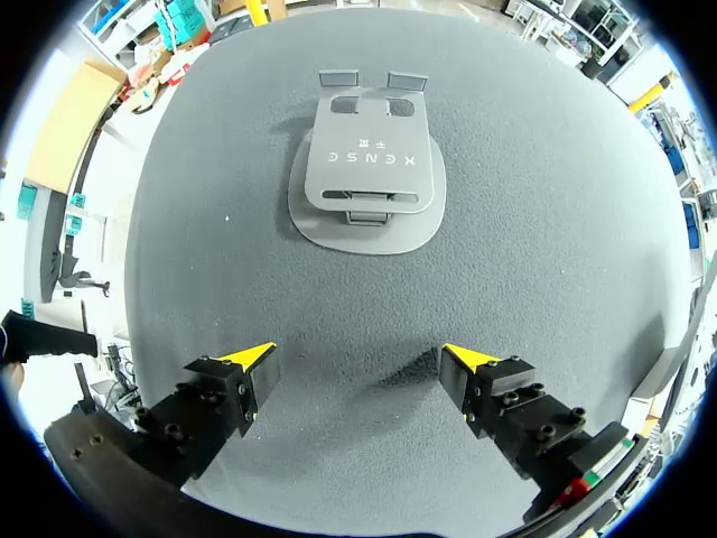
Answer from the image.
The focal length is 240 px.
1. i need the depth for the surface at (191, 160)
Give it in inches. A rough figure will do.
Roughly 5 in.
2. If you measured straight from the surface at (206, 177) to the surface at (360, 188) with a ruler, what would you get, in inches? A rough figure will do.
About 4 in.
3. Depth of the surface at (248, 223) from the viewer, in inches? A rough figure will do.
It's 5 in away.
